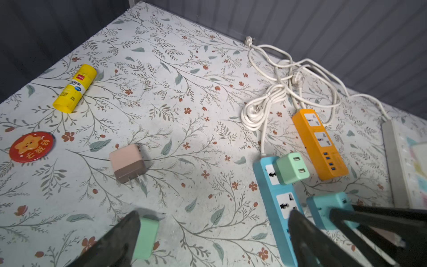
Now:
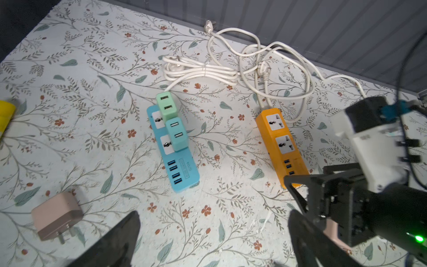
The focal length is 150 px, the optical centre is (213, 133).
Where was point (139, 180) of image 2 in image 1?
[194, 149]
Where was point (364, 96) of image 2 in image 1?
[386, 115]
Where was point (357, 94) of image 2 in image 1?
[378, 113]
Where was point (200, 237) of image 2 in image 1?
[248, 208]
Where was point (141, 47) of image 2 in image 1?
[195, 47]
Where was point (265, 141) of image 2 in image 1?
[302, 137]
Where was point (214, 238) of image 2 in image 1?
[262, 212]
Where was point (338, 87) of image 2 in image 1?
[361, 105]
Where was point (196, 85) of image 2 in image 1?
[240, 82]
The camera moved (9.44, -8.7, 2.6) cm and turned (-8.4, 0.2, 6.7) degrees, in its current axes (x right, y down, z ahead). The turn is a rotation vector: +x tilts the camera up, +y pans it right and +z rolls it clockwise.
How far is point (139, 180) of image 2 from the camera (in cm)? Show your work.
In image 1: (194, 149)
Lens distortion: small
Corrected for the turn = (194, 149) rotated by (8.4, -0.2, -6.7) degrees = (194, 129)
Parallax in x = 194 - 139 = 55 px
Pixels from centre = 194 - 213 = -19 px
Depth = (focal length * move right - pixels from centre * move ahead) / parallax = (150 * 9.44 - (-19) * 2.6) / 55 = (1416 - (-49.4)) / 55 = 1465.4 / 55 = 26.6 cm
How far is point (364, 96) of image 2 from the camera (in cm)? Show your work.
In image 1: (386, 115)
Lens distortion: small
Corrected for the turn = (386, 115) rotated by (8.4, -0.2, -6.7) degrees = (387, 71)
Parallax in y = 71 - 96 = -25 px
Pixels from centre = 71 - 133 = -62 px
Depth = (focal length * move down - pixels from centre * move ahead) / parallax = (150 * (-8.7) - (-62) * 2.6) / (-25) = (-1305 - (-161.2)) / (-25) = -1143.8 / (-25) = 45.8 cm
